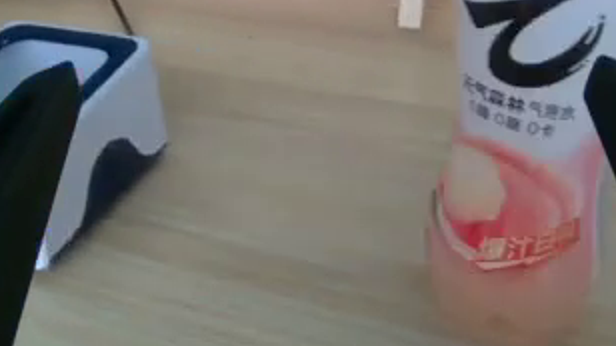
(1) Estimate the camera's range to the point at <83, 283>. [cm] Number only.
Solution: 29.7
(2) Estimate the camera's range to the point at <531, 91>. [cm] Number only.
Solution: 19.2
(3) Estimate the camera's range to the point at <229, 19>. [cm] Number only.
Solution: 53.5
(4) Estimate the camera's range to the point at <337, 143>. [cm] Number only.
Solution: 38.5
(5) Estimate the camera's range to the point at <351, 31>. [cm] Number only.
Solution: 51.1
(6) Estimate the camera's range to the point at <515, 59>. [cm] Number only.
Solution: 18.7
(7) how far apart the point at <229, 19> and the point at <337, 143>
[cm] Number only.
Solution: 20.4
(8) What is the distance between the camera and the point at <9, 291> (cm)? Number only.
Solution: 9.2
